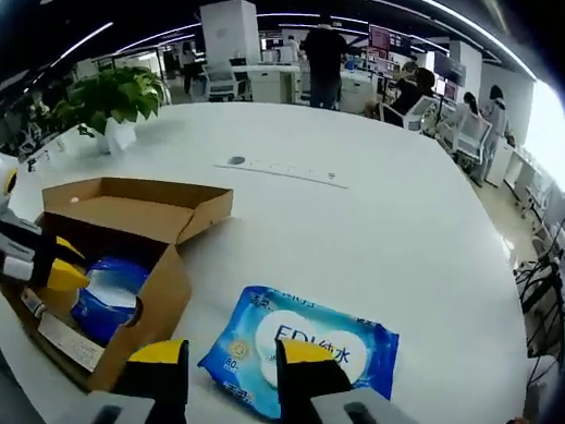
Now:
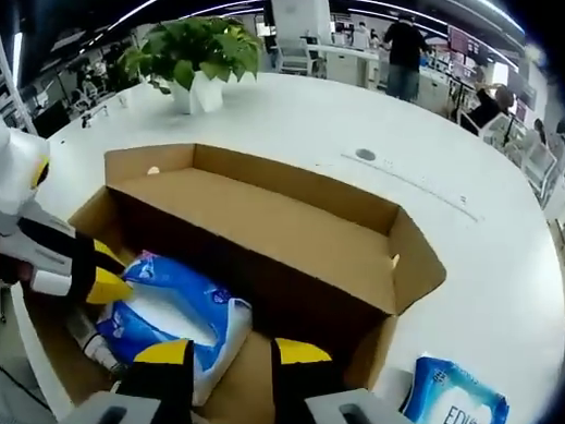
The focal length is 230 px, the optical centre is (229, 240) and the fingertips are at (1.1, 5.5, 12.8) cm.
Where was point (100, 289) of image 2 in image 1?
[56, 274]
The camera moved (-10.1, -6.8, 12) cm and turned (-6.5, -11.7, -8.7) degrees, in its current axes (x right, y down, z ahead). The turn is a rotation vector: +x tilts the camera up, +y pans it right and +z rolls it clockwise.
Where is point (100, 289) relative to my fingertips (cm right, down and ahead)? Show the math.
In image 1: (56, 274)
Lens distortion: too large to triangulate
Estimated depth ≈ 16.5 cm
Right of the camera ≈ -10.6 cm
Down from the camera ≈ 4.0 cm
Offset = (right, down, depth) - fingertips = (-10.6, 4.0, 16.5) - (1.1, 5.5, 12.8) = (-11.7, -1.5, 3.7) cm
Between the fingers? no
